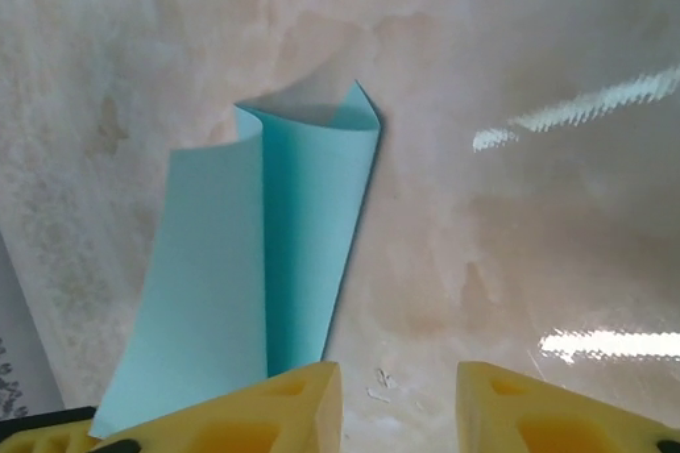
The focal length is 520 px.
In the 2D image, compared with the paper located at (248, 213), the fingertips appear lower.
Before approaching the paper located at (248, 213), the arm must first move 4.3cm left and 0.2cm up.
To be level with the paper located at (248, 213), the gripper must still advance 6.2cm.
